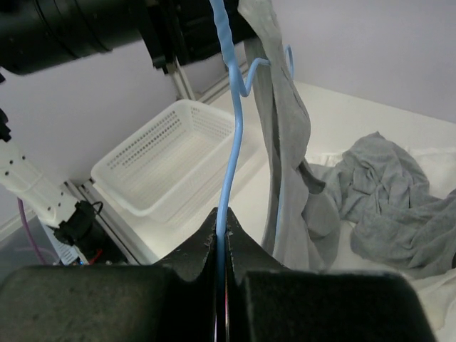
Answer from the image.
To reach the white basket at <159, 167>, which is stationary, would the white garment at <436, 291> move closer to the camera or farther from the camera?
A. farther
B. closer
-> A. farther
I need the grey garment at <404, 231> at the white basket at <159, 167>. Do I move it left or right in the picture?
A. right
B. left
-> B. left
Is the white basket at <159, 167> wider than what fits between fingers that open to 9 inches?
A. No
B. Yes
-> B. Yes
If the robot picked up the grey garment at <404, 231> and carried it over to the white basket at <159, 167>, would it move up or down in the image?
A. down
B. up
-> B. up
